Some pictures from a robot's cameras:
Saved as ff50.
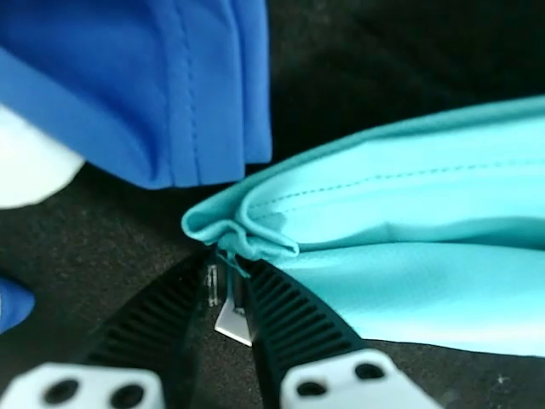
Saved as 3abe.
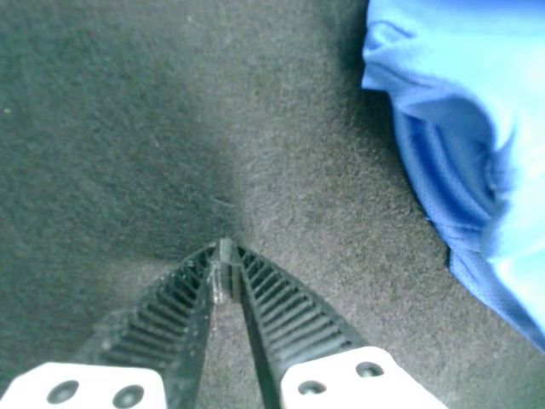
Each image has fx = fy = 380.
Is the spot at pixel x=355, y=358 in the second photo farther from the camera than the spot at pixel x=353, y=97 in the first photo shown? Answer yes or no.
No.
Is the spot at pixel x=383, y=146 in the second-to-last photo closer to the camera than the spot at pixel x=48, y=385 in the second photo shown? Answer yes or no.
No.
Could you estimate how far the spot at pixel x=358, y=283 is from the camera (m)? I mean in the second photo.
0.171m.
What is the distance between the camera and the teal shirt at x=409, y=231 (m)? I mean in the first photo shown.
0.141m.
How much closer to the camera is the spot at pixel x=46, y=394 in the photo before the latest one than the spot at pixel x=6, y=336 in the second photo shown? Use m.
0.087m.
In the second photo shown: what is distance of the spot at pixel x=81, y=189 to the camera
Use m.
0.153m.
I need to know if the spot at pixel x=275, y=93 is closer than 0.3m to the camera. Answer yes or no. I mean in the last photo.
Yes.
